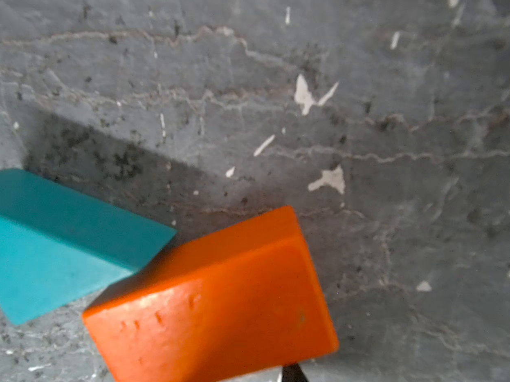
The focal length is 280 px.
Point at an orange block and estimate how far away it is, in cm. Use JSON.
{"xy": [223, 313], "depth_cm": 6.5}
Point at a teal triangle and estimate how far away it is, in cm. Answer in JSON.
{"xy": [46, 243], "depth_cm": 6.5}
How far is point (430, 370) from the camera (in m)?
0.098
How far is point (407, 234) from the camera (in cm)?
8.6
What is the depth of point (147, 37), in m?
0.079
